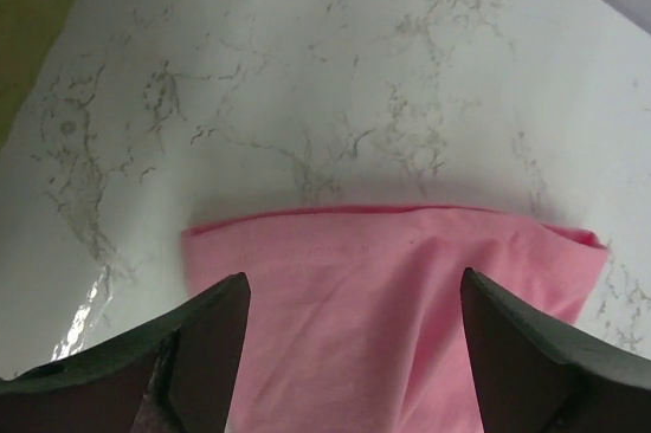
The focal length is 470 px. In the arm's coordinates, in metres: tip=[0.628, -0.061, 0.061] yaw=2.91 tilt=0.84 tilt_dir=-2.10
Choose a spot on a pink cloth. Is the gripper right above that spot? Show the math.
Pink cloth: at (355, 414)
Spot straight below the gripper: (323, 264)
Gap right in the picture ~ 0.013 m
Gap up in the picture ~ -0.065 m
Picture right, in the arm's axes = (cos(yaw), sin(yaw)) = (cos(2.91), sin(2.91)) = (-0.973, 0.230)
Picture up, in the arm's axes = (-sin(yaw), cos(yaw)) = (-0.230, -0.973)
Move = gap right * picture right + gap up * picture up = 0.013 * (-0.973, 0.230) + (-0.065) * (-0.230, -0.973) = (0.002, 0.066) m
Goal = tip + move = (0.628, -0.061) + (0.002, 0.066) = (0.630, 0.005) m
Distance to move = sqrt(0.002**2 + 0.066**2) = 0.066 m
Lined up (within 0.02 m)? 0.066 >= 0.02, so no
